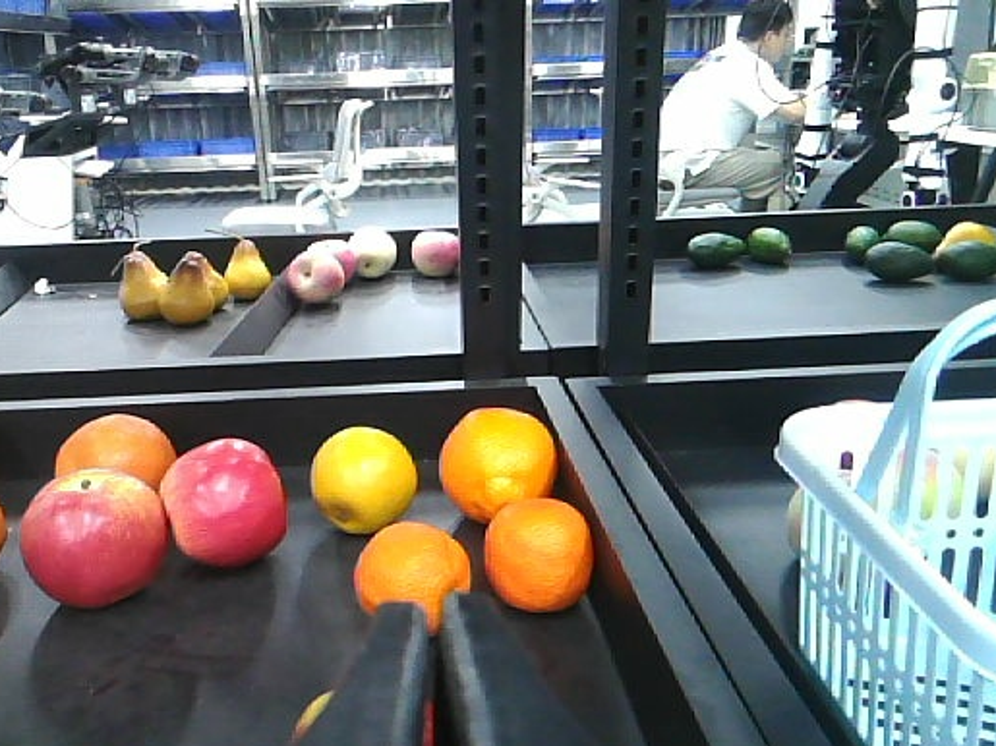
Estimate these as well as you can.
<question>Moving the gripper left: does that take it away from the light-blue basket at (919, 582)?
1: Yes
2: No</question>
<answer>1</answer>
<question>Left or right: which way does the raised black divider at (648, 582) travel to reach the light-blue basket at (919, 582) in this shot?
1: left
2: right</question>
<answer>2</answer>
